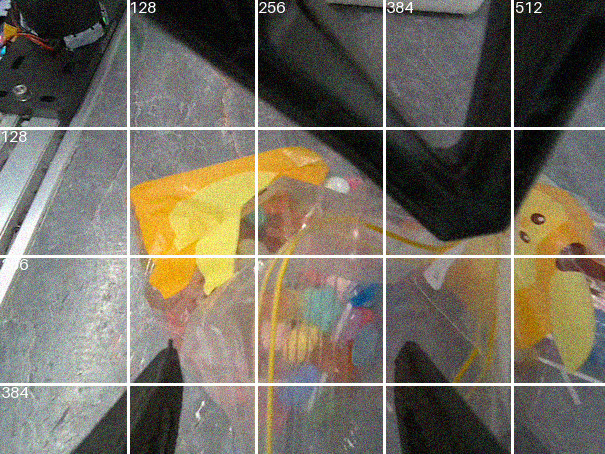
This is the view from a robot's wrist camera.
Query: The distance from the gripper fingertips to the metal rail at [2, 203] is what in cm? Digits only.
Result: 23.0
